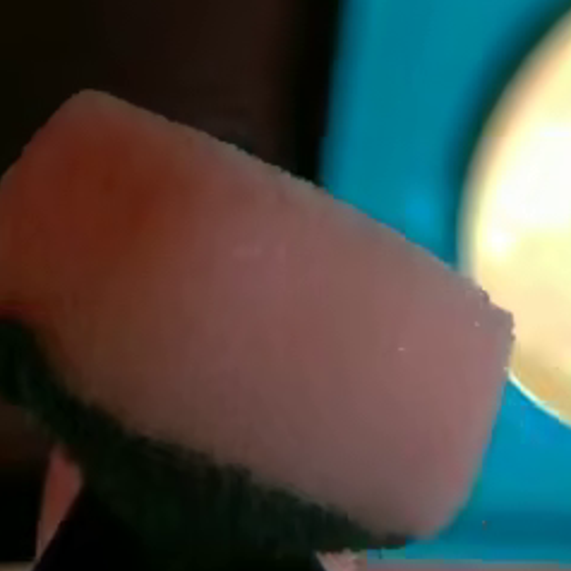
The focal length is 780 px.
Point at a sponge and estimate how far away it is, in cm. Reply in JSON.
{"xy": [248, 351], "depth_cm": 6.1}
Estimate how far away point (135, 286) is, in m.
0.062
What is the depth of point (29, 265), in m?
0.065
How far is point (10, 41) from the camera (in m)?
0.230
